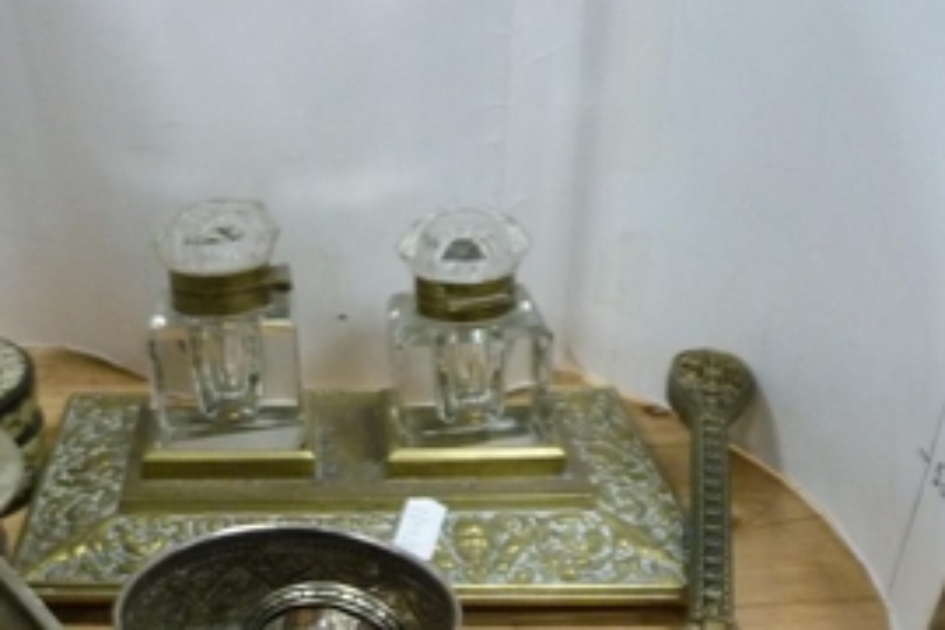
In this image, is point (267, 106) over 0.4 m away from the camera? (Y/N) Y
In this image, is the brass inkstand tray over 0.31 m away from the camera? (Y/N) Y
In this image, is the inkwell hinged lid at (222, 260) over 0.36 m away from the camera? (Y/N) Y
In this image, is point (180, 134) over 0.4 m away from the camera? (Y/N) Y
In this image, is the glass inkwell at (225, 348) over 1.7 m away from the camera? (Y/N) N
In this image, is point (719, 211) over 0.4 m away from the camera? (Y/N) Y
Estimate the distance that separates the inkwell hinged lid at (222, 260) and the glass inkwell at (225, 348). 0.030 m
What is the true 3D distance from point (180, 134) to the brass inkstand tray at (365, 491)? 0.145 m
